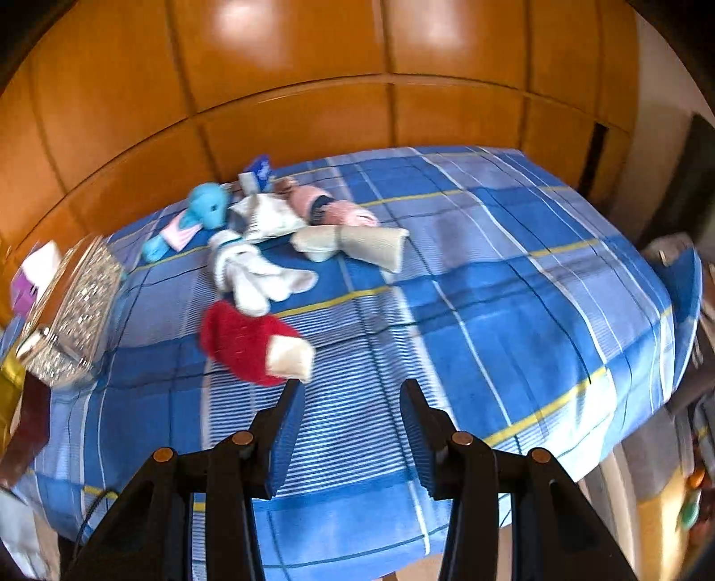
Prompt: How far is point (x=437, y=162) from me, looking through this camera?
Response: 43.7 centimeters.

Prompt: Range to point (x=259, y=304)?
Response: 23.5 centimeters.

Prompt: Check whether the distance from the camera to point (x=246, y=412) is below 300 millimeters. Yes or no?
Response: Yes.

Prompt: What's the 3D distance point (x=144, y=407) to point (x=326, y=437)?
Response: 17.0 centimeters.

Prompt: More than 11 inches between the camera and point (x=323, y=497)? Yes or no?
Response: No.

